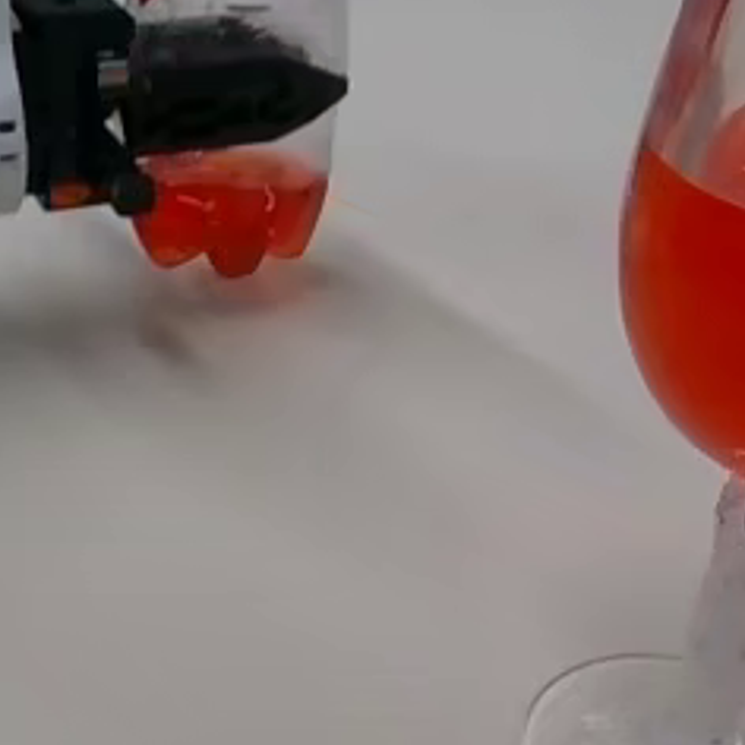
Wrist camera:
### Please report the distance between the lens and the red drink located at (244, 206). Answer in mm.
approximately 402 mm

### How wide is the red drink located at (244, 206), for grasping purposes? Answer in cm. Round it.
approximately 5 cm

